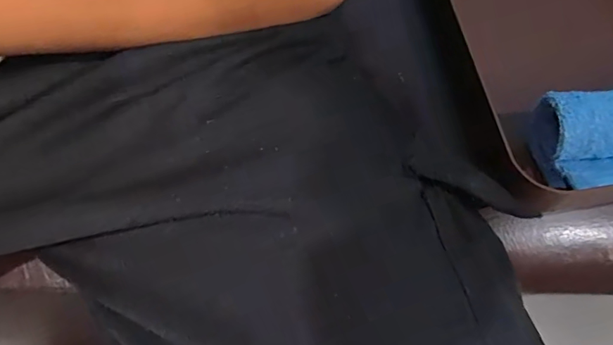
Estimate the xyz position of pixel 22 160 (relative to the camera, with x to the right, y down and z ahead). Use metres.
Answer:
(-0.130, -0.006, 0.247)

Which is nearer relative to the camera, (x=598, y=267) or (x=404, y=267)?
(x=404, y=267)

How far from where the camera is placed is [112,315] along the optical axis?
250 mm

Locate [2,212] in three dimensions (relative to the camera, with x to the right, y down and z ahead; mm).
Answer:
(-138, 18, 248)

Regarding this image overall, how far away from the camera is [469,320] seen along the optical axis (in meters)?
0.220

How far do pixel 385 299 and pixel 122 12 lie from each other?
17.1cm

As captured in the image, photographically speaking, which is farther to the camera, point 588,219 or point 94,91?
point 588,219

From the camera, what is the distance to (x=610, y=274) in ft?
1.010

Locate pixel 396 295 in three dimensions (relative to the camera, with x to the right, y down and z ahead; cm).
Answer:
(3.9, 5.3, 21.9)

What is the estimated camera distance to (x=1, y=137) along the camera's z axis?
0.814 feet

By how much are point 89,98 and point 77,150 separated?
0.025 metres

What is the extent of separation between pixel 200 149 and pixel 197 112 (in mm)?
18

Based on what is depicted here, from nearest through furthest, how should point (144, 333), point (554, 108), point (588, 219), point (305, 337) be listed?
point (305, 337)
point (144, 333)
point (554, 108)
point (588, 219)

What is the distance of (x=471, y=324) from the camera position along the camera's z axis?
0.220 m

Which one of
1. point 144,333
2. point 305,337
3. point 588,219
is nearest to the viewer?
point 305,337

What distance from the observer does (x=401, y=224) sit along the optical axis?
22.9 cm

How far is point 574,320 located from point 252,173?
0.901 feet

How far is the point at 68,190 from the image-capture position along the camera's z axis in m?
0.246

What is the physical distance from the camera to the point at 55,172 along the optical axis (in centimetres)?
24.7

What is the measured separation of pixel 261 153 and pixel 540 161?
0.184 m

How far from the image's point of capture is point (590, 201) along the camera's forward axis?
286 millimetres

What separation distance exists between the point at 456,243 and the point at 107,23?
0.617ft
